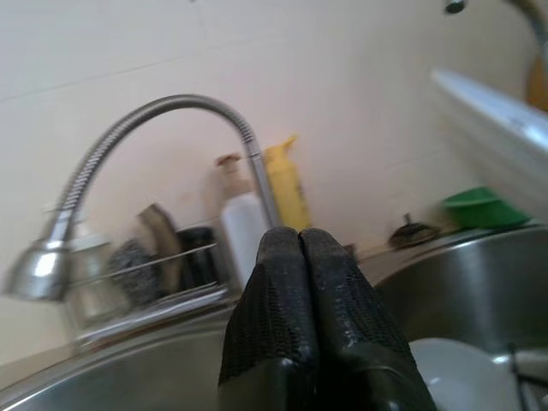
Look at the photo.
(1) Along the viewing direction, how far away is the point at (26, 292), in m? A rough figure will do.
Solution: 0.23 m.
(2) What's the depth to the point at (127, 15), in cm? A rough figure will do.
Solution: 49 cm.
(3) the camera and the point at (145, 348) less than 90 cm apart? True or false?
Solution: True.
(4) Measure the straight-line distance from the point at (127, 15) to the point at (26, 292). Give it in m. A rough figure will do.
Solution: I'd say 0.42 m.
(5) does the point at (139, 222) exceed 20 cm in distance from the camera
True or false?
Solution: True.
